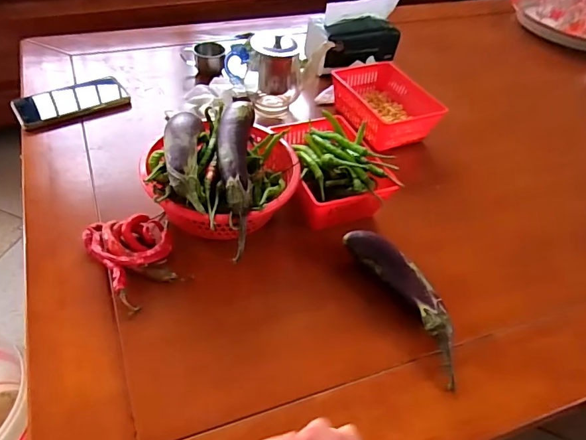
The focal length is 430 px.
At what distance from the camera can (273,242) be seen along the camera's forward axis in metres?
0.513

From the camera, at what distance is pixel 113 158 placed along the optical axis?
1.983 feet

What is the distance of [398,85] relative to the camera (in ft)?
2.465

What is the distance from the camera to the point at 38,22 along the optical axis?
1.356 metres

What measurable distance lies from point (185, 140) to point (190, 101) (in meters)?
0.278

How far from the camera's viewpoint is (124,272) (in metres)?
0.439

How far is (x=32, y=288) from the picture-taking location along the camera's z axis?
16.88 inches

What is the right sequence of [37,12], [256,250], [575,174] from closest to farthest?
[256,250]
[575,174]
[37,12]

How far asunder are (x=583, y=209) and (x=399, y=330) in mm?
335

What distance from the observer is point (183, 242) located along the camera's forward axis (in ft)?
1.562

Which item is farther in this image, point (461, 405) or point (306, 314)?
point (306, 314)

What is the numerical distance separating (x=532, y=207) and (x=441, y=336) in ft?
0.878

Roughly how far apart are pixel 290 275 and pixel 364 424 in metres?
0.170

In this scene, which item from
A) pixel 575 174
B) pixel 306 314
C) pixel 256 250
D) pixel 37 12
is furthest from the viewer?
pixel 37 12

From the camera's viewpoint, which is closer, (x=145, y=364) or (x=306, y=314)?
(x=145, y=364)

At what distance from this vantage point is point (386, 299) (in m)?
0.463

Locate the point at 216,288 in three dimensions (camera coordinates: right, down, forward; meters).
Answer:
(-0.083, 0.075, 0.460)

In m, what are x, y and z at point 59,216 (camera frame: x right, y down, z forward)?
(-0.281, -0.004, 0.497)

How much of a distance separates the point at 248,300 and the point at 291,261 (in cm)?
6.9

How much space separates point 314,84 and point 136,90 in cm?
32.2

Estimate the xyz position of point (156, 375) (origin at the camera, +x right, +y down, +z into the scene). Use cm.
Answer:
(-12.9, 14.8, 39.0)

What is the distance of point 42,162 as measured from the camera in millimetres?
561

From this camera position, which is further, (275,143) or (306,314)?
(275,143)
